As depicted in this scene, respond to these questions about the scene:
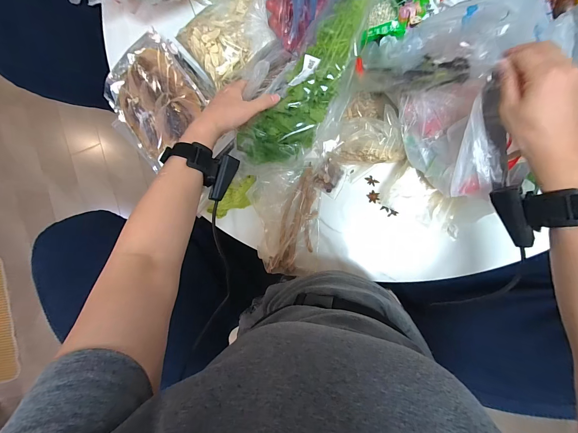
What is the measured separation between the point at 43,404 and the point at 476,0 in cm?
58.7

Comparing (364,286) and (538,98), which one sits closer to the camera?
(538,98)

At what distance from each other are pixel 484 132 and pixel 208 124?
35.7 cm

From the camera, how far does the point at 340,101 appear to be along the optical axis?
530 mm

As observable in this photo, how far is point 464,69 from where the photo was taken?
0.329 meters

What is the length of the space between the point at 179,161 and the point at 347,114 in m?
0.338

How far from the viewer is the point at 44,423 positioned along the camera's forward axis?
156 millimetres

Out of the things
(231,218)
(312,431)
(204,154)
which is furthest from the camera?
(231,218)

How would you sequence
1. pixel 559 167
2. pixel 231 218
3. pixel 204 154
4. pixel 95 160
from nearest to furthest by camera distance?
pixel 559 167, pixel 204 154, pixel 231 218, pixel 95 160

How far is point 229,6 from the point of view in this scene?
567 mm

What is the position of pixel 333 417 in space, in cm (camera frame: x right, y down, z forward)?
(2.9, 13.3, 17.7)

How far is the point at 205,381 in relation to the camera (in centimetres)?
19.2

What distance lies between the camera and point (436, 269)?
1.702ft

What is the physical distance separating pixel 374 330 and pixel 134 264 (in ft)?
0.861

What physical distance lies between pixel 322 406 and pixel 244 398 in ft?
0.175

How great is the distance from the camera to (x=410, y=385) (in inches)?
7.77

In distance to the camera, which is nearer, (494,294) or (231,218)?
(231,218)

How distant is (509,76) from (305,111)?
256 millimetres

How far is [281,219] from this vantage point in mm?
551

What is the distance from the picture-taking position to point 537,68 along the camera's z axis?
0.257m

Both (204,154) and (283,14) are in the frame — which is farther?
(283,14)

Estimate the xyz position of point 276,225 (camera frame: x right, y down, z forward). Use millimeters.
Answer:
(-26, 19, 543)

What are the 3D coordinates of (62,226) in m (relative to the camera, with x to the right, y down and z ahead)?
(-0.516, 0.024, 0.612)
